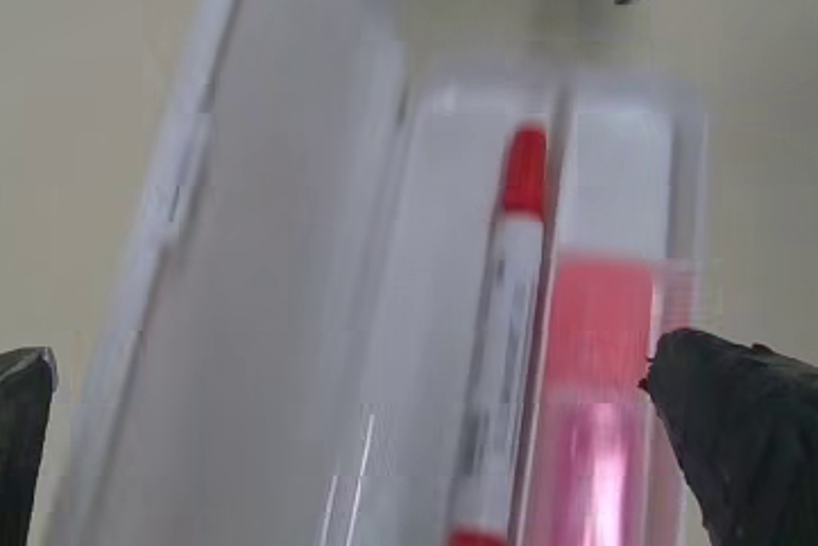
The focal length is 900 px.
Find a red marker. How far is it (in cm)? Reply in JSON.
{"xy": [481, 499], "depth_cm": 22.2}
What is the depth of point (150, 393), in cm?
17.1
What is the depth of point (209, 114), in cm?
18.6
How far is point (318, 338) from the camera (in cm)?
24.1
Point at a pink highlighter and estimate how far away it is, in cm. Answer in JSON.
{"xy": [588, 492], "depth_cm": 21.6}
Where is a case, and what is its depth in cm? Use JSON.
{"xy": [320, 544], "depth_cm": 23.5}
